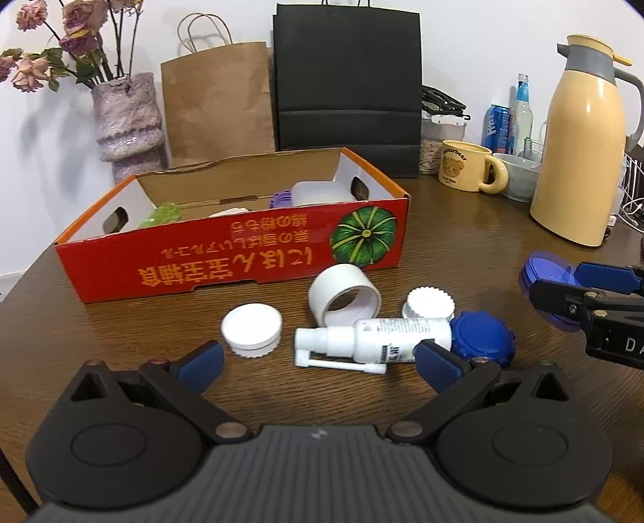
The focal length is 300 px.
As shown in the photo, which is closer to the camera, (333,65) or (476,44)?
(333,65)

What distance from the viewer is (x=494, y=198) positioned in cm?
44.9

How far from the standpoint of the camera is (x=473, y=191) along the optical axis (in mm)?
474

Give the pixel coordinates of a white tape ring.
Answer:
(344, 298)

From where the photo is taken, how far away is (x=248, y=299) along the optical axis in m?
0.24

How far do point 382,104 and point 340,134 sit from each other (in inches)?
3.68

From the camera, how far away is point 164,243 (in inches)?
8.55

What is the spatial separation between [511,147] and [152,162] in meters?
0.80

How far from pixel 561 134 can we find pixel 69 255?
1.936 ft

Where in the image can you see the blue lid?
[539,274]

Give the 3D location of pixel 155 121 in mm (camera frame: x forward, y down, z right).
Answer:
(430, -261, -294)

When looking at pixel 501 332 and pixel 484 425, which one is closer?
pixel 484 425

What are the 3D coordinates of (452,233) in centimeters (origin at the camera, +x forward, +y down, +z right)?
(33.8, -4.1, 15.9)

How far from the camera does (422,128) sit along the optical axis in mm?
501

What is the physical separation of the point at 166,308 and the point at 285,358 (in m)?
0.12

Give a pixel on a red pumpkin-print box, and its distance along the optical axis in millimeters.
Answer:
(242,250), 236 millimeters

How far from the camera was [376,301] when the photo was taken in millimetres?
200

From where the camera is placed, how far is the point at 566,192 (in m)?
0.30

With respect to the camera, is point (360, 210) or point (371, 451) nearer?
point (371, 451)

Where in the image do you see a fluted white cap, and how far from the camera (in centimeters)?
(429, 306), 20.8 centimeters

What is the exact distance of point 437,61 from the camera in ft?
1.68

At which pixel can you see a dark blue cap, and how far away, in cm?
[483,338], 17.6 cm

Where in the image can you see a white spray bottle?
(374, 342)
